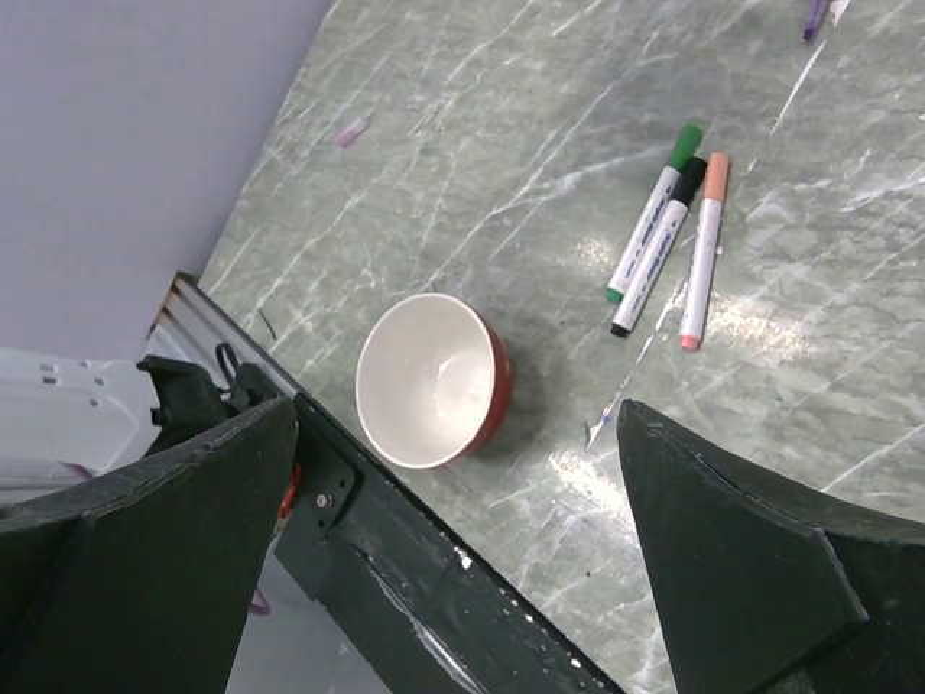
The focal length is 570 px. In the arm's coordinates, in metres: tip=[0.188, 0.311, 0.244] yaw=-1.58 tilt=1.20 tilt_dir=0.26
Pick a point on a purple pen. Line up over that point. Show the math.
Purple pen: at (811, 29)
Where the gripper would land: (689, 455)
Offset right in the picture ≈ 0.094 m
Offset up in the picture ≈ 0.249 m
Picture right, in the arm's axes = (cos(yaw), sin(yaw)) = (cos(-1.58), sin(-1.58)) = (-0.009, -1.000)
Picture up, in the arm's axes = (-sin(yaw), cos(yaw)) = (1.000, -0.009)
Move = offset right · picture right + offset up · picture up = 0.094 · (-0.009, -1.000) + 0.249 · (1.000, -0.009) = (0.248, -0.096) m
Goal = tip + move = (0.188, 0.311) + (0.248, -0.096) = (0.436, 0.215) m
Distance to move = √(0.248² + (-0.096)²) = 0.266 m
Already lined up (within 0.02 m)? 0.266 ≥ 0.02, so no
